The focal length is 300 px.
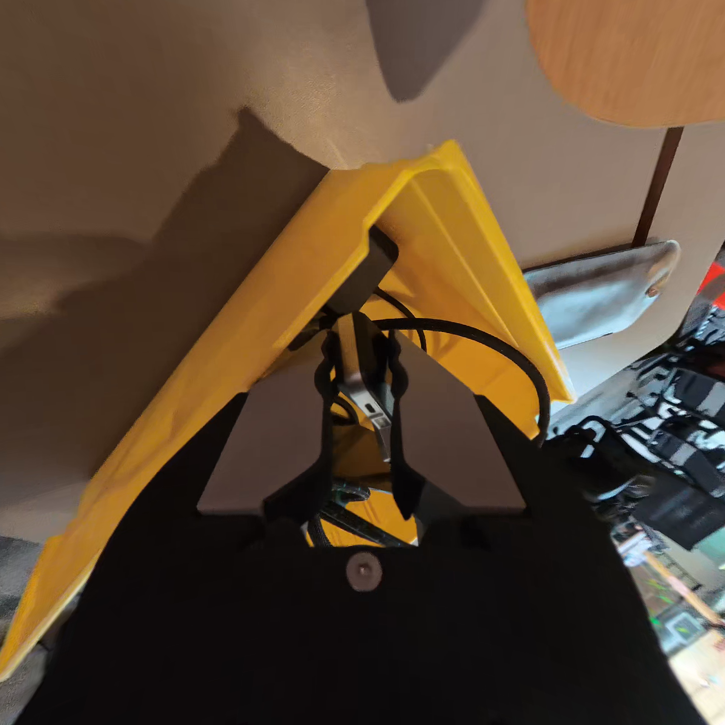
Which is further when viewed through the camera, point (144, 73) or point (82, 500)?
point (82, 500)

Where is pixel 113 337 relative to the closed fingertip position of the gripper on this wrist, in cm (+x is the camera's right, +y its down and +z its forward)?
(-13.7, 0.0, 1.5)

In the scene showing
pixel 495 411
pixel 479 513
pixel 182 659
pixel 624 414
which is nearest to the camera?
pixel 182 659

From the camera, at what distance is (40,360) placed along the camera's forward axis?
0.527ft

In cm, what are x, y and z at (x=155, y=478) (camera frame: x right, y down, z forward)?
(-4.7, 2.6, 6.8)

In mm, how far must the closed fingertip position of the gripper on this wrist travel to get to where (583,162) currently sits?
228

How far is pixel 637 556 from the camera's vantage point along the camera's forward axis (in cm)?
463.3

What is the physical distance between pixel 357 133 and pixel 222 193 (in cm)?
7.7

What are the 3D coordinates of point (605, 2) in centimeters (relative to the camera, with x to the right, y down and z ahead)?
(7.0, -10.4, 8.8)

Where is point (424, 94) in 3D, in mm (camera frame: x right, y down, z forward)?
(33, -142, 162)

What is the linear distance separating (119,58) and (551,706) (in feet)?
0.686

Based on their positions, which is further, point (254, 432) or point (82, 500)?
point (82, 500)

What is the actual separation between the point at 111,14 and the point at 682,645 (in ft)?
23.314

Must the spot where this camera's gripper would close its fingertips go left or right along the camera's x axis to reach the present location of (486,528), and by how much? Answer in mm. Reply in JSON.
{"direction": "right", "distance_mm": 25}

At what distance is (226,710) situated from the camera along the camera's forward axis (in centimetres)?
3.7

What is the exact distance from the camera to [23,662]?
72.9 cm

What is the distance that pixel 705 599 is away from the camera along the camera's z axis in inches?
167.68

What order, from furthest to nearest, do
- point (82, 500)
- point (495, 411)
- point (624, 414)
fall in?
1. point (624, 414)
2. point (82, 500)
3. point (495, 411)

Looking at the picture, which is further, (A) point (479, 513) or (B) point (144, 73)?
(B) point (144, 73)

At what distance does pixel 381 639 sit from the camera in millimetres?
43

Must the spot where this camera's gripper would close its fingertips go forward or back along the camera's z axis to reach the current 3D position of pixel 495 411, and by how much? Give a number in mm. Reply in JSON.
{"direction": "back", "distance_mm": 64}

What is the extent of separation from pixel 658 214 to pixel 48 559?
0.553m

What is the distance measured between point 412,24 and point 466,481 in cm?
20.0

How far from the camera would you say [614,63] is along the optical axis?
0.094 meters

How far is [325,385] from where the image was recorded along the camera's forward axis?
11.1 centimetres

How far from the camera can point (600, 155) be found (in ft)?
0.754

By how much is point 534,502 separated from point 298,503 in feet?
0.167
